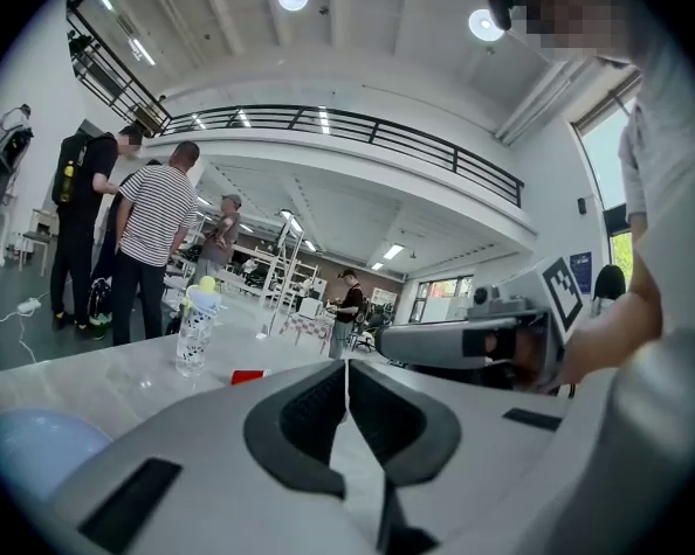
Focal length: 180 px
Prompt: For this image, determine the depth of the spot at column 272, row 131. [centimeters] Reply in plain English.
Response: The spot at column 272, row 131 lies at roughly 185.2 centimeters from the camera.

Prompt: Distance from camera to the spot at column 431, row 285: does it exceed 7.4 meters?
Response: no

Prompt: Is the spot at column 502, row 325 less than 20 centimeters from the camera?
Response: yes

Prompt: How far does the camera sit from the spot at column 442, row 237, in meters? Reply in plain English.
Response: The distance from the camera to the spot at column 442, row 237 is 3.154 meters.

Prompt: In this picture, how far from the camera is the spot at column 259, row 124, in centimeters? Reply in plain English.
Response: The spot at column 259, row 124 has a depth from the camera of 224.2 centimeters.

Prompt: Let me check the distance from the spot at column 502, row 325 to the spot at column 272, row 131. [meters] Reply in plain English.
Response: The distance from the spot at column 502, row 325 to the spot at column 272, row 131 is 2.907 meters.

